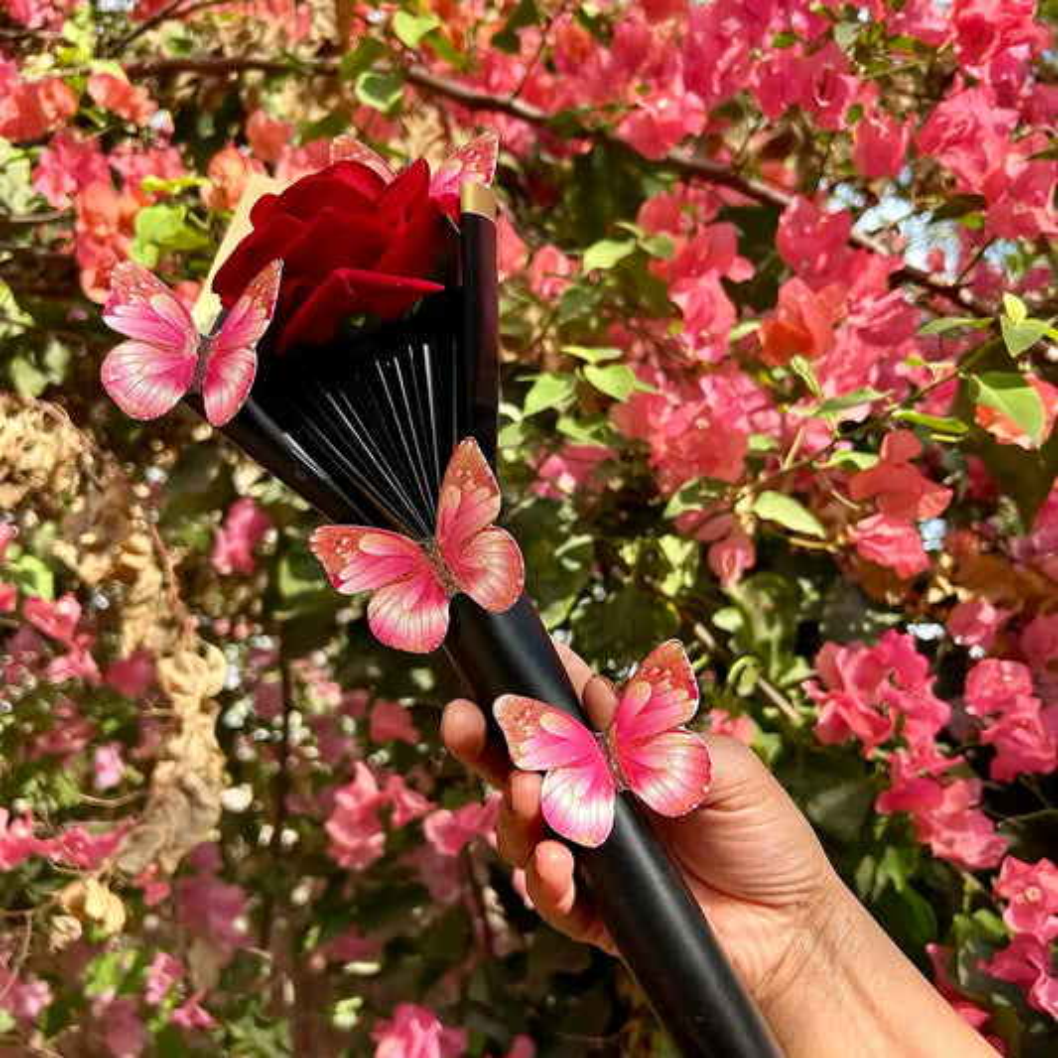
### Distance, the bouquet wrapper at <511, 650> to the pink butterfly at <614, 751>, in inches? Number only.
2.0

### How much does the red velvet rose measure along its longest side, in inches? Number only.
3.1

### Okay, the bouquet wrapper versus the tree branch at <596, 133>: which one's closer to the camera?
bouquet wrapper

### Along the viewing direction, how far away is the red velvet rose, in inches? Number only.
24.8

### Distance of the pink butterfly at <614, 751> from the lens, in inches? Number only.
26.3

